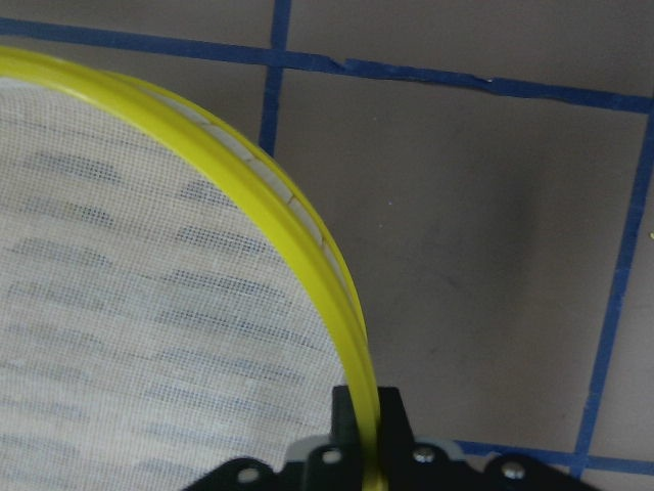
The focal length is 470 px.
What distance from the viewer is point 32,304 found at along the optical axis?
16.1 cm

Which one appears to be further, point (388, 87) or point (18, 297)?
point (388, 87)

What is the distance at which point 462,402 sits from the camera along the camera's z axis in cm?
32.0

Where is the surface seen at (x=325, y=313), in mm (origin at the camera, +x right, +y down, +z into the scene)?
(-1, 18, 127)

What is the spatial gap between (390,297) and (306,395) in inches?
6.08

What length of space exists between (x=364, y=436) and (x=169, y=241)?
0.086 meters

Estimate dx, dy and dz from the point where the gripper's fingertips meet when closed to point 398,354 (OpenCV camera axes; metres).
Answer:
(0.034, 0.013, 0.154)

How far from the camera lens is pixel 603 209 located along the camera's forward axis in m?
0.296

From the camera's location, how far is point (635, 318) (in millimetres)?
308

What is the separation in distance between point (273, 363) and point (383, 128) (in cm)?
17.8

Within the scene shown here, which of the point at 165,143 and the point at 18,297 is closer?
the point at 165,143

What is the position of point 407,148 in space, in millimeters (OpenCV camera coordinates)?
(48, -60, 291)

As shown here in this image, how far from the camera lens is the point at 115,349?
165mm

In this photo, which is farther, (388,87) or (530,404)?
(530,404)

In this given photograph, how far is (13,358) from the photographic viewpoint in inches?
6.50

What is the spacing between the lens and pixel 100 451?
0.172m

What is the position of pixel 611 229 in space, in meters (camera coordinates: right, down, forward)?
(0.178, -0.011, 0.298)

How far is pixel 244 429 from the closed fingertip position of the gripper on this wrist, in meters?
0.043

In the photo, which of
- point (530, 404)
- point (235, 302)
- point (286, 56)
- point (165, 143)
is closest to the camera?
point (165, 143)

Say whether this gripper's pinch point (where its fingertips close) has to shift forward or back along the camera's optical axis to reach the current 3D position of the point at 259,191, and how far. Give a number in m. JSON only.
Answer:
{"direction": "back", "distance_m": 0.041}

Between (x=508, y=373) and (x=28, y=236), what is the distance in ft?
0.934

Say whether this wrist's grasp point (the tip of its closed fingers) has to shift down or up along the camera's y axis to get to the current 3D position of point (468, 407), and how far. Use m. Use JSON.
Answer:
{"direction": "down", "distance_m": 0.051}

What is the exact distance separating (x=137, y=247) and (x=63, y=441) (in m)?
0.079

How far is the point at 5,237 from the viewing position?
6.13 inches

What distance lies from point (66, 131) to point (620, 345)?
334 mm

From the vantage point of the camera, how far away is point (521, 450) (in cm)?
32.5

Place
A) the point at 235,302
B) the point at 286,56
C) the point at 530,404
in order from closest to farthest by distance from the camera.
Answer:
the point at 235,302, the point at 286,56, the point at 530,404
